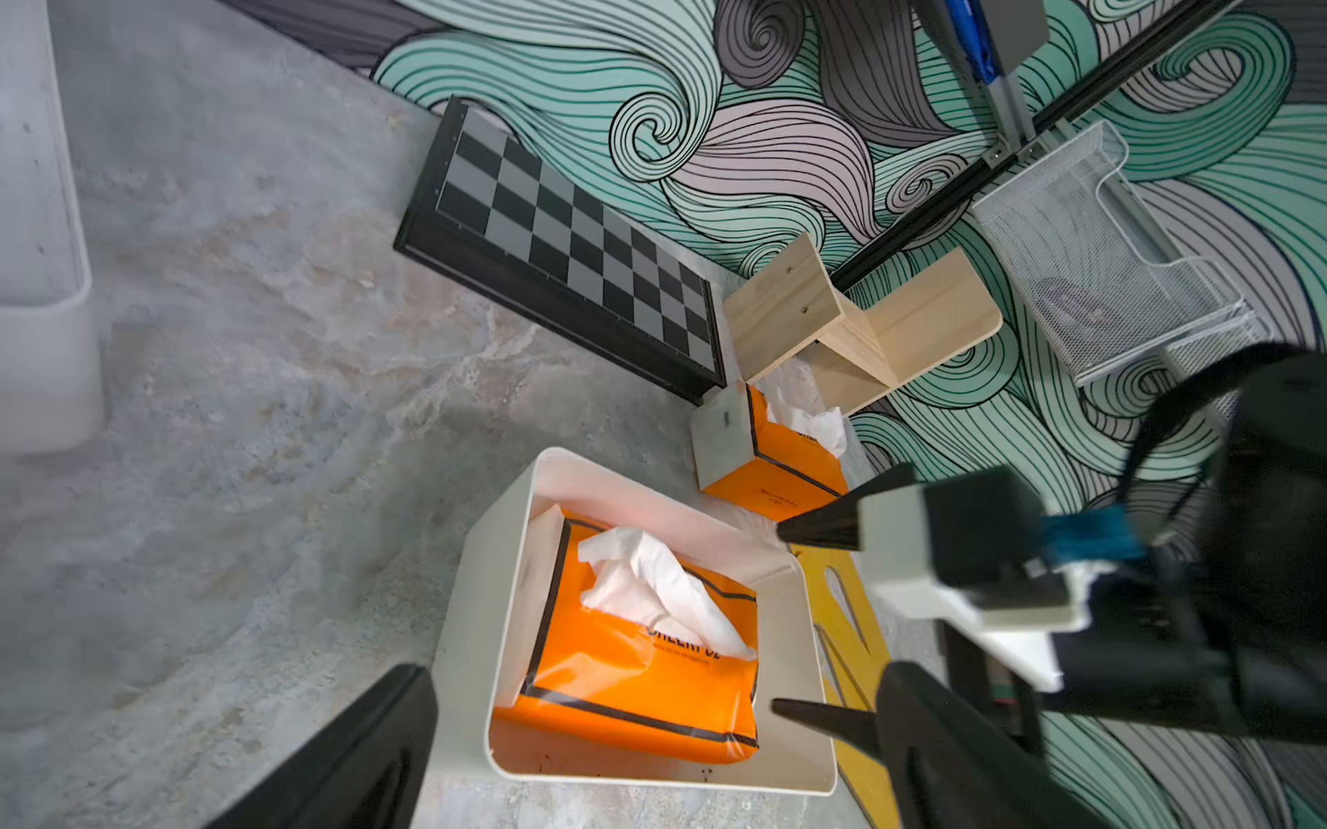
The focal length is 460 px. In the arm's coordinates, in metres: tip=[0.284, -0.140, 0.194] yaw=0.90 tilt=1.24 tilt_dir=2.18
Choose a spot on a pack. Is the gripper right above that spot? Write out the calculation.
Pack: at (632, 680)
Where the gripper would land: (388, 756)
Gap right in the image ≈ 0.087 m
Gap up in the image ≈ 0.030 m
Image right, in the arm's axes = (cos(yaw), sin(yaw)) = (cos(0.90), sin(0.90)) = (0.622, 0.783)
Image up, in the arm's axes = (-sin(yaw), cos(yaw)) = (-0.783, 0.622)
Move = gap right × image right + gap up × image up = 0.087 × (0.622, 0.783) + 0.030 × (-0.783, 0.622) = (0.031, 0.087) m
Target = tip + move = (0.284, -0.140) + (0.031, 0.087) = (0.315, -0.053) m
Distance to move = √(0.031² + 0.087²) = 0.092 m
Lined up (within 0.02 m)? 0.092 ≥ 0.02, so no
